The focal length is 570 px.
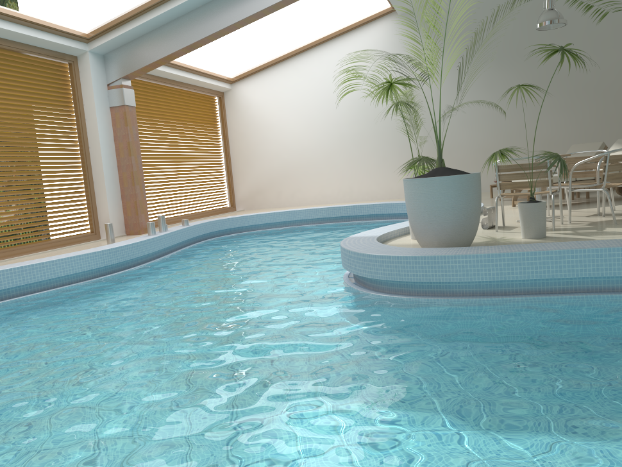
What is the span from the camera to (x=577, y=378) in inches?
100

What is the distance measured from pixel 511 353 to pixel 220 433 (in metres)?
1.55

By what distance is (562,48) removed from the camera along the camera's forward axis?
4689 millimetres

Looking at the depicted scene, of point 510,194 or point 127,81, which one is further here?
point 127,81

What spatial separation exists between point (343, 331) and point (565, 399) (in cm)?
156

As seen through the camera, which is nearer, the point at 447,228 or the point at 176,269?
the point at 447,228

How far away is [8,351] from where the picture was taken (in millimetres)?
3946

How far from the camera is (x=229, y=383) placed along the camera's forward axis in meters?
2.91

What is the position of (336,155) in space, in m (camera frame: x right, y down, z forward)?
(0.63, -1.87, 13.66)

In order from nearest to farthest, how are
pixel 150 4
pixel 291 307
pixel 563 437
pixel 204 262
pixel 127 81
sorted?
1. pixel 563 437
2. pixel 291 307
3. pixel 204 262
4. pixel 150 4
5. pixel 127 81

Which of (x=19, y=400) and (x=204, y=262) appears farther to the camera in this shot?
(x=204, y=262)

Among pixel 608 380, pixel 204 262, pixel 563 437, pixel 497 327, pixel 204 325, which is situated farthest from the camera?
pixel 204 262

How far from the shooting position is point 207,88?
44.3 feet

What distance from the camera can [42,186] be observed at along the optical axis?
28.7ft

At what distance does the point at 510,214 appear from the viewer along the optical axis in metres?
7.40

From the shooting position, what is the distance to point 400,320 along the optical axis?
378cm

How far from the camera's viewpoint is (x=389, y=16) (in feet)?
42.2

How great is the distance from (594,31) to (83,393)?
40.3 feet

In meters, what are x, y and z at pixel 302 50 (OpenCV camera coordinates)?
(-0.20, -4.34, 13.50)

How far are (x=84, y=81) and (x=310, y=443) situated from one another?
8.65 m

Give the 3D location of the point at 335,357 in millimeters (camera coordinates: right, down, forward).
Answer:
(137, 687, 3150)

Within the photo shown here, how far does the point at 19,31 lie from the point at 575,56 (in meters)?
7.09

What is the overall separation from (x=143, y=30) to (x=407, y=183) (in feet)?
20.4
